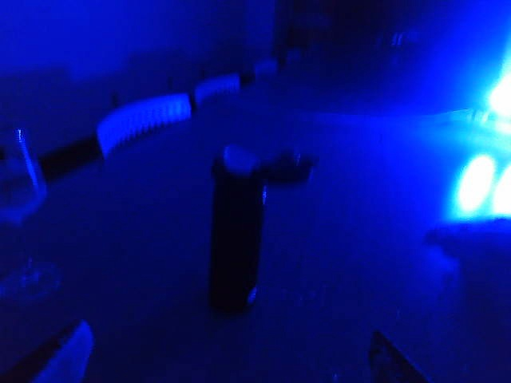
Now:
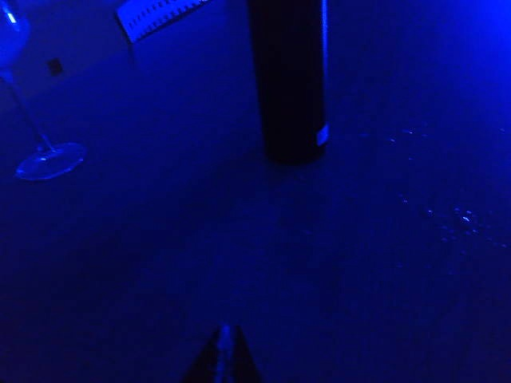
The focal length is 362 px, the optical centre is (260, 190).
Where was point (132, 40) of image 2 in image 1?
[105, 154]
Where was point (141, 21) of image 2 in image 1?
[115, 134]
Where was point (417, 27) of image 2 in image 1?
[333, 192]
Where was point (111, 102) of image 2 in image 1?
[84, 222]
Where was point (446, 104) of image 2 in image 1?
[340, 273]
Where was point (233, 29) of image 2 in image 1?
[194, 160]
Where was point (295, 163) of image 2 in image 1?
[230, 313]
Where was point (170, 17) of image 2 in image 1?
[140, 130]
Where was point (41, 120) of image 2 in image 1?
[18, 231]
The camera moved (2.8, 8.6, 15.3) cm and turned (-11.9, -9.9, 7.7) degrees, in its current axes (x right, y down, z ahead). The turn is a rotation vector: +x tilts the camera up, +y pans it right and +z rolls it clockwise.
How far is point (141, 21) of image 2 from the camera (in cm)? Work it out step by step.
Same point in image 1: (115, 134)
Lens distortion: small
Without the rotation = (115, 134) rotated by (11.9, 9.9, -7.7) degrees = (167, 75)
Disparity in y = 75 - 21 = 54 px
Pixels from centre = 75 - 190 = -115 px
Depth = (focal length * move down - pixels from centre * move ahead) / disparity = (362 * 8.6 - (-115) * 15.3) / 54 = (3113.2 - (-1759.5)) / 54 = 4872.7 / 54 = 90.2 cm
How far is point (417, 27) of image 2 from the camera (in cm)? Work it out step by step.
Same point in image 1: (333, 192)
Lens distortion: small
Without the rotation = (333, 192) rotated by (11.9, 9.9, -7.7) degrees = (398, 99)
Disparity in y = 99 - 27 = 72 px
Pixels from centre = 99 - 190 = -91 px
Depth = (focal length * move down - pixels from centre * move ahead) / disparity = (362 * 8.6 - (-91) * 15.3) / 72 = (3113.2 - (-1392.3)) / 72 = 4505.5 / 72 = 62.6 cm
